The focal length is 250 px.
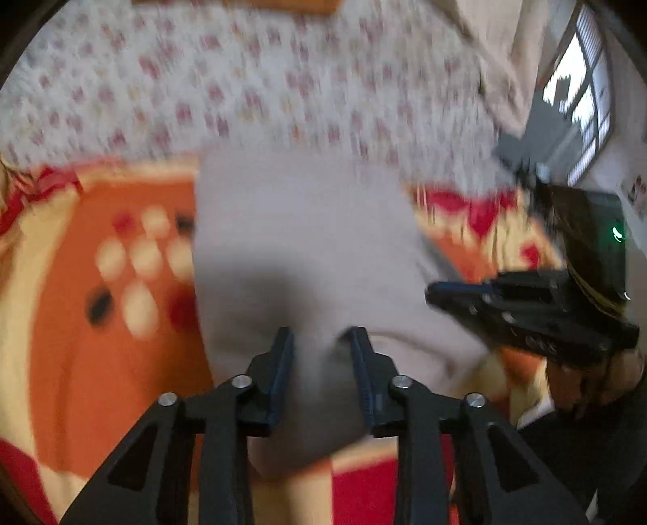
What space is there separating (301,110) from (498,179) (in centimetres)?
64.8

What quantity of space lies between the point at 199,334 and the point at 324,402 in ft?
0.33

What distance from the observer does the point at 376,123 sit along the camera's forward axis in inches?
17.12

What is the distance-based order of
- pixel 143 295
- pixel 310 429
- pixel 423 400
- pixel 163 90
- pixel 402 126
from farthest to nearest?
1. pixel 402 126
2. pixel 163 90
3. pixel 143 295
4. pixel 310 429
5. pixel 423 400

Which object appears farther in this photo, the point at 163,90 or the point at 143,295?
the point at 163,90

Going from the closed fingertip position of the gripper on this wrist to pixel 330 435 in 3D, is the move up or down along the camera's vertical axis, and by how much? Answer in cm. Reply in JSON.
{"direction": "down", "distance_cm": 5.2}

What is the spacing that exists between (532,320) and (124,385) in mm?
255

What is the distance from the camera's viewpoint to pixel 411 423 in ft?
0.19

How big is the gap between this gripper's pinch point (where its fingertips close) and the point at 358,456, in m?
0.10

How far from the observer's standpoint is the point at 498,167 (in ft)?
2.28

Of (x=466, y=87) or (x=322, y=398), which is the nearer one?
(x=322, y=398)

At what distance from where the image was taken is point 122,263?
166mm

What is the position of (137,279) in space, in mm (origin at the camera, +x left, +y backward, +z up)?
(153, -163, -7)

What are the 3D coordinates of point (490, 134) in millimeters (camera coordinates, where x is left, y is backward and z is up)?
(-565, -609, 464)

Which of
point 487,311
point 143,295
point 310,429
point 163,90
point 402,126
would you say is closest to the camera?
point 310,429

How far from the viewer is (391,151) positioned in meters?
0.47

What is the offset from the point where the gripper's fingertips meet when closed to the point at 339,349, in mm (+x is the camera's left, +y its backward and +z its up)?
(-9, -2, -9)

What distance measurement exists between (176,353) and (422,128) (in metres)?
0.63

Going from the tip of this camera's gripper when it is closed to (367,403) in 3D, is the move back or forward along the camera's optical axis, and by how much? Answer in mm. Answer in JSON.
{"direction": "back", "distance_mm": 56}

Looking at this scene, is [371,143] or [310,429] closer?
[310,429]

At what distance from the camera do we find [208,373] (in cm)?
14.3

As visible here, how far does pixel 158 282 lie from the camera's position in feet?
0.56

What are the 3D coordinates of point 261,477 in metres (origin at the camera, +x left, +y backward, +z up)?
(0.038, -0.111, -0.128)

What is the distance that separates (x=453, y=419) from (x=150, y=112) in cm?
45.9

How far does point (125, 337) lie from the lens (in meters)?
0.13

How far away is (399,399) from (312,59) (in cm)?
52.0

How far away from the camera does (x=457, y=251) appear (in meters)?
0.39
